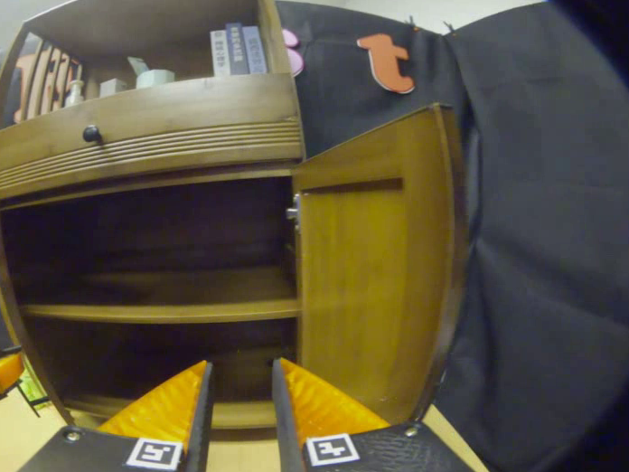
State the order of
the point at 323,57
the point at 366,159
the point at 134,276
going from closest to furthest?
the point at 366,159, the point at 134,276, the point at 323,57

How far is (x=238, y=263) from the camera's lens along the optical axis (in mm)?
685

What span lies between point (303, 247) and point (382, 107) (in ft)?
2.314

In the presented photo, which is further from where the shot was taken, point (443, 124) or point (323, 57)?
point (323, 57)

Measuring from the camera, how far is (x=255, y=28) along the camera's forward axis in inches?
20.34

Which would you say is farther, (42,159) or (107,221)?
(107,221)

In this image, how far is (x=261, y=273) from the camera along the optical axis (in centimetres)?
59.7

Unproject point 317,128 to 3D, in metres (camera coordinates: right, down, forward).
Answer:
(0.023, -0.346, 0.786)

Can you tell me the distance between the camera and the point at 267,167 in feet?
1.156

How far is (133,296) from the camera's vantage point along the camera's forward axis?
0.431 metres

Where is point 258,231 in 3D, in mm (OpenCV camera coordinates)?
(-138, -11, 700)

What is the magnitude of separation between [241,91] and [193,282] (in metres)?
0.407

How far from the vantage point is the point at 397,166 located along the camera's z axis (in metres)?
0.142

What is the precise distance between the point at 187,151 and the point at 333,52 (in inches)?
30.52

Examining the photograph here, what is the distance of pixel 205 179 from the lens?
335mm

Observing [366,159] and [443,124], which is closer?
[443,124]

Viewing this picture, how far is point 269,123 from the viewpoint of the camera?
1.113ft

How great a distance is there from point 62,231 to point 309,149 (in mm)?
694

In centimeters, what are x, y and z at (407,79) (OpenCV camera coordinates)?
(35.9, -59.9, 83.7)

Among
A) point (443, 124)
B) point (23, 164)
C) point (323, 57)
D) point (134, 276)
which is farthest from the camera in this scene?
point (323, 57)

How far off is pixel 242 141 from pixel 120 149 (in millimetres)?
159

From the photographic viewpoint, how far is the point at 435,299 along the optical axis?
0.119 m

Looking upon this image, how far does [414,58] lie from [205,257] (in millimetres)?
1057
